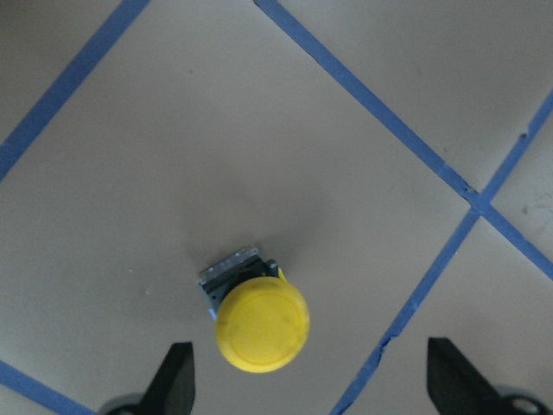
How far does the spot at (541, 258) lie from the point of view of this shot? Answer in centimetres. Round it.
Approximately 29 centimetres.

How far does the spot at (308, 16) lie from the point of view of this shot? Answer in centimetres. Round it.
Approximately 23 centimetres.

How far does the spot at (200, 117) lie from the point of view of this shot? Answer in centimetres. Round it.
Approximately 22 centimetres.

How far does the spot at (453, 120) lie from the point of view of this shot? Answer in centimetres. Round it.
Approximately 26 centimetres.

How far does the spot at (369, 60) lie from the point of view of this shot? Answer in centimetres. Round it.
Approximately 25 centimetres.

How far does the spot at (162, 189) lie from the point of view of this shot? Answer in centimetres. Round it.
Approximately 22 centimetres.

